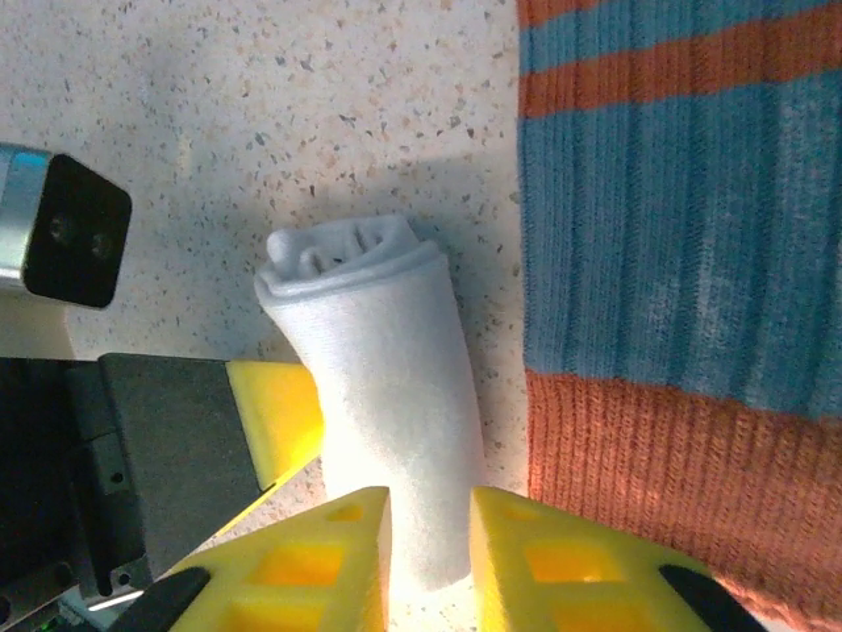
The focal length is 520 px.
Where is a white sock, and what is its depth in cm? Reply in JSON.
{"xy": [355, 290], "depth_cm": 12.0}
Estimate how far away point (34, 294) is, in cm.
14.3
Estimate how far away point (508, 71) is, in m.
0.124
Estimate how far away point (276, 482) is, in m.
0.133
